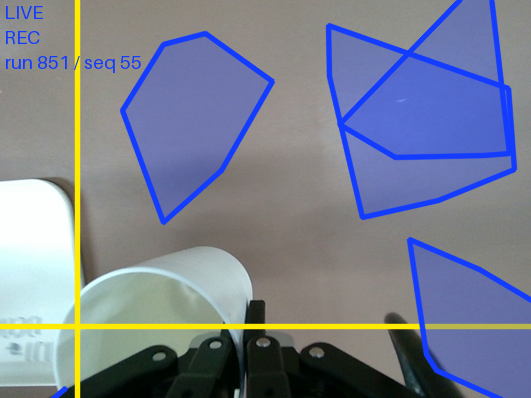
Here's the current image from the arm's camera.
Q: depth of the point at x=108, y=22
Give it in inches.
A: 11.6 inches.
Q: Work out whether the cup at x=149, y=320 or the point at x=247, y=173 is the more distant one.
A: The point at x=247, y=173.
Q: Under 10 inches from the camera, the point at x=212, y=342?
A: Yes.
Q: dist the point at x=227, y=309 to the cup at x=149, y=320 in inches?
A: 2.8 inches.
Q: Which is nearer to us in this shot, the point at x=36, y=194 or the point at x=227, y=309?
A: The point at x=227, y=309.
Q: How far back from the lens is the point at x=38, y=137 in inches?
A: 12.4 inches.
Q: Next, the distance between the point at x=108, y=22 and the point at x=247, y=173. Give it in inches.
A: 7.5 inches.
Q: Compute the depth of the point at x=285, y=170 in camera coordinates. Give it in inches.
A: 11.7 inches.
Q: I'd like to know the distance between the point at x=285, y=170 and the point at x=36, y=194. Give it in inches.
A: 9.9 inches.
